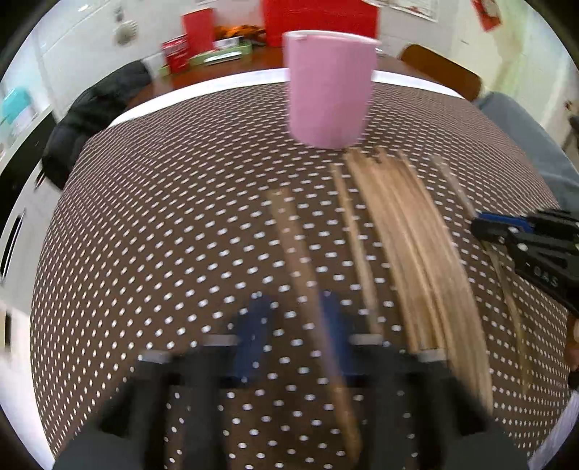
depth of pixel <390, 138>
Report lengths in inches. Close to 8.5 in.
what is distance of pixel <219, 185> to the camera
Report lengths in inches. The camera is 7.1 in from pixel <219, 185>.
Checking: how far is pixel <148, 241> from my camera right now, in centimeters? Roughly 15.2 cm.
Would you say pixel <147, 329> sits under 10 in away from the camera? Yes
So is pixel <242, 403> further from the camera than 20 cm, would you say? No
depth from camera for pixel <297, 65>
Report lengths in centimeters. Looks like 13.6 cm.
